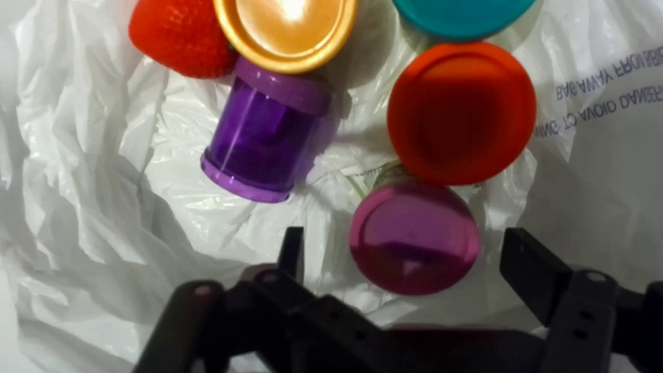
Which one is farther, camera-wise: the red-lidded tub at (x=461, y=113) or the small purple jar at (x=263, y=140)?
The small purple jar
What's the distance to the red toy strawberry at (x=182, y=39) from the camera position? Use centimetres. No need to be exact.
About 15 centimetres
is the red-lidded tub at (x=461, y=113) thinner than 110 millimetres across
Yes
